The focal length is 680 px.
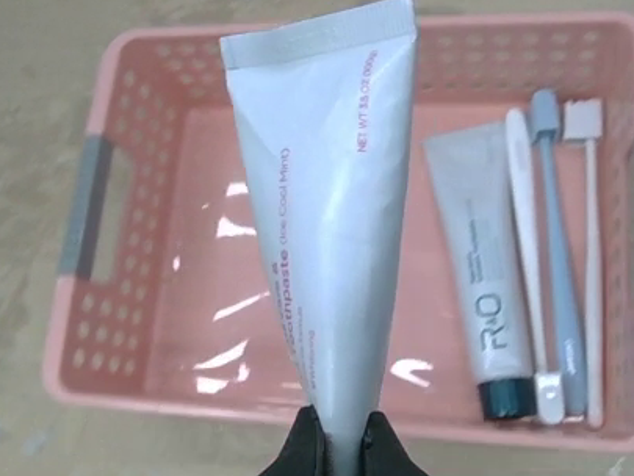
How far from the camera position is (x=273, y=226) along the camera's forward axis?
0.136m

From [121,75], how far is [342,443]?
0.328m

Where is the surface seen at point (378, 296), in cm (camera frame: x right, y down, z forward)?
(1.1, 1.1, 12.3)

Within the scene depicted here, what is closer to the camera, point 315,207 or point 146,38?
point 315,207

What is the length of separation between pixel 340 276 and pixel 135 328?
1.024 ft

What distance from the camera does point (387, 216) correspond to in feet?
0.400

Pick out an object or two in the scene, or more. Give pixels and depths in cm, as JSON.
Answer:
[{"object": "silver-grey squeeze tube", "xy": [329, 196], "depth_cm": 12.5}]

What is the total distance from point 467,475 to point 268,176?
280 millimetres

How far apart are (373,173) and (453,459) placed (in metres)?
0.286

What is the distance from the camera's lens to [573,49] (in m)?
0.351

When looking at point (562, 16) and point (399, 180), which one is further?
point (562, 16)

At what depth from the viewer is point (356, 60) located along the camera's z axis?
0.124 metres

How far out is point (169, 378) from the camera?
41.9 cm

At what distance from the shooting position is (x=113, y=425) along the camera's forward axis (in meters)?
0.422

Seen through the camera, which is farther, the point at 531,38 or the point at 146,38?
the point at 146,38

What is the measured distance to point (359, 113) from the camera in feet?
0.402

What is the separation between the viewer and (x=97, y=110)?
0.386m

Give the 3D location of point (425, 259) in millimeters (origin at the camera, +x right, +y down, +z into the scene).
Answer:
(64, 12, 398)
